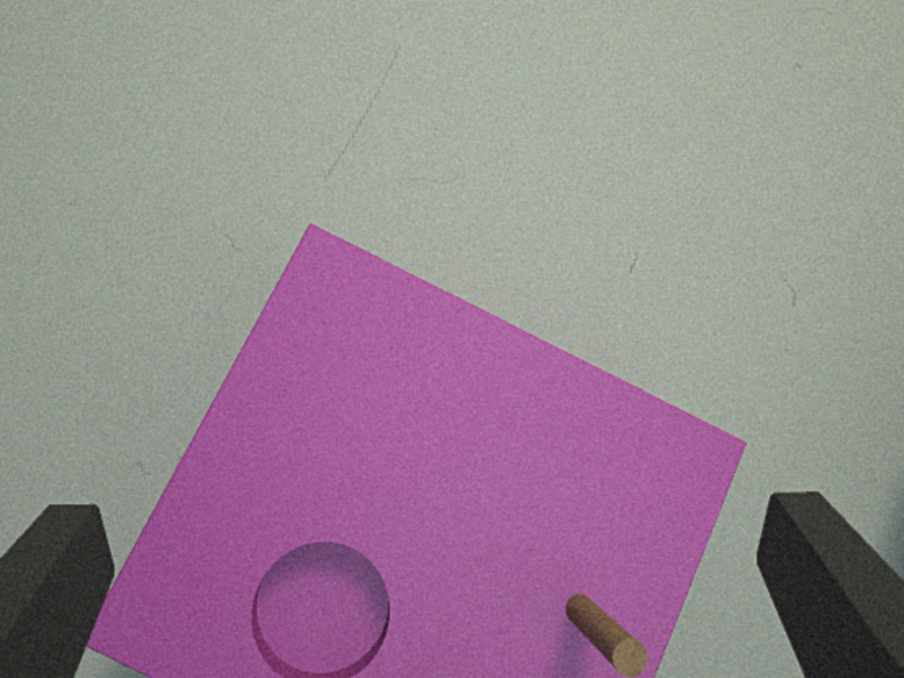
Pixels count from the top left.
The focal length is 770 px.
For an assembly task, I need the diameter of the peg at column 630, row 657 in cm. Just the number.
0.6
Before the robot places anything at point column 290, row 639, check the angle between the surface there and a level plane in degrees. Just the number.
0
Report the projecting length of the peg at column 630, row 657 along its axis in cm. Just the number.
3.3
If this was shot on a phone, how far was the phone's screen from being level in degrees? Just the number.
8
